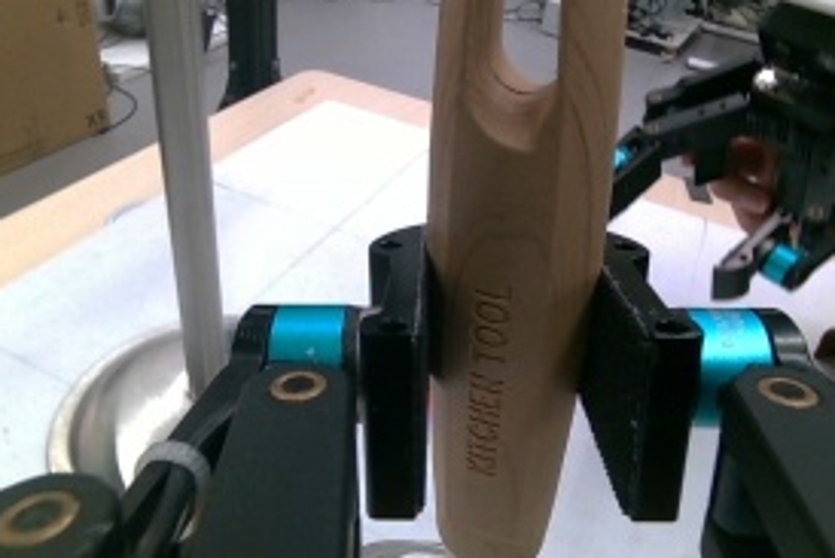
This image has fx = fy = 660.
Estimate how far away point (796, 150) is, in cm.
29.0
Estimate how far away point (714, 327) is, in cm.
8.3
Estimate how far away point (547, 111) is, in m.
0.081
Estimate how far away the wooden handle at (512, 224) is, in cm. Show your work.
Actual size: about 2.4 cm
Edge pixels: (429, 219), (606, 230)
Size in the image = sqrt((606 - 429)^2 + (230 - 219)^2) = 177 px
Depth = focal length * actual size / size in the image = 660 * 2.4 / 177 = 8.9 cm
